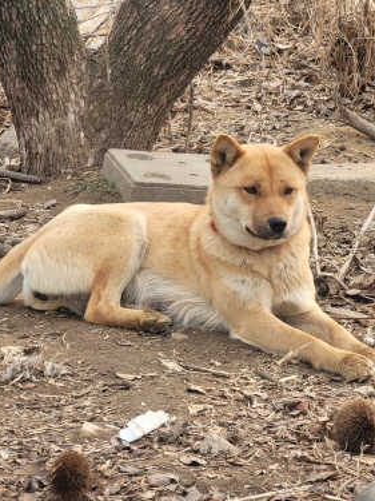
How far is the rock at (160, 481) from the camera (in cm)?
324.8
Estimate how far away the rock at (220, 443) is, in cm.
350.2
